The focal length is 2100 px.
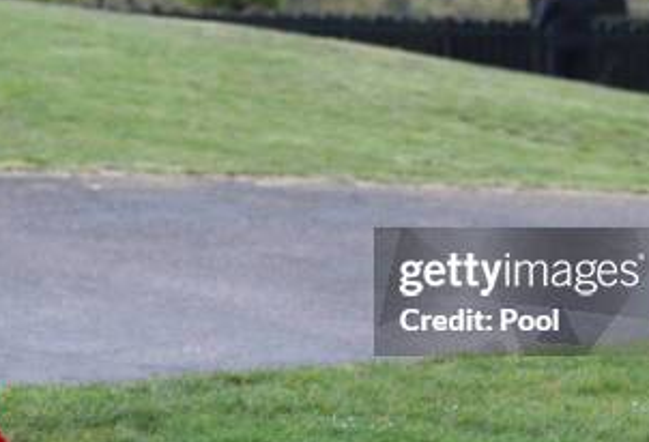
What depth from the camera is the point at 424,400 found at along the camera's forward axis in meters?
7.84

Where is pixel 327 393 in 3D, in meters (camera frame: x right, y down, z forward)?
(0.01, 0.65, 7.93)

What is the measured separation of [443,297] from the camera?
709 cm

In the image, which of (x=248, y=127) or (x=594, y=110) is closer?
(x=248, y=127)

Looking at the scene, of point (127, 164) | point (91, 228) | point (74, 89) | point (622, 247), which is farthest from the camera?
point (74, 89)

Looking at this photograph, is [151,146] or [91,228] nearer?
[91,228]

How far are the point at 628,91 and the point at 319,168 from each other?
37.7ft

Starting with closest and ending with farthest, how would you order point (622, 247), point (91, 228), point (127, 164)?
point (622, 247), point (91, 228), point (127, 164)

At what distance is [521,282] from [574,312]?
0.58 m

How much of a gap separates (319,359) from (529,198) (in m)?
6.72

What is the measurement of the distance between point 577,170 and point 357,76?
4793mm

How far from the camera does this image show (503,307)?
7149 mm

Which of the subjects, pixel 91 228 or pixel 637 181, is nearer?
pixel 91 228

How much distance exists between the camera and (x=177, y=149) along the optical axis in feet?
55.1

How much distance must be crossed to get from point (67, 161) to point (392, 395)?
827 cm

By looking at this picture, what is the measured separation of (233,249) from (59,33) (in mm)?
10283

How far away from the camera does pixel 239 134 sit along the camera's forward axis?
58.4ft

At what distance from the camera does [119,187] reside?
14.7 metres

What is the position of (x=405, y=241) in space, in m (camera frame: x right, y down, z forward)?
(0.27, 0.07, 7.16)

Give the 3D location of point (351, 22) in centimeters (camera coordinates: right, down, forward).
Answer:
(39, -287, 3038)

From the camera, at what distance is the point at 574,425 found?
7.40 meters

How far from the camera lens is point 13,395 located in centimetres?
778

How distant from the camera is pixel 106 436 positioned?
7075mm
